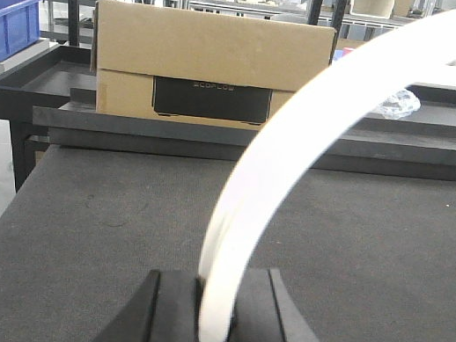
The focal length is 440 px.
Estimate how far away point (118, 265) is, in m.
0.587
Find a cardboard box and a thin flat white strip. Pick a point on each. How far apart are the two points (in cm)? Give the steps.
Cardboard box: at (206, 66), depth ≈ 88.3 cm
Thin flat white strip: at (287, 150), depth ≈ 8.5 cm
Difference across the image ≈ 21.6 cm
Depth difference = 88.3 - 8.5 = 79.8 cm
Total distance = √(difference across the image² + depth difference²) = √(21.6² + 79.8²) = 82.7 cm
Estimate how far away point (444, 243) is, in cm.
73.9
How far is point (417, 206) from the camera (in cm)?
85.5
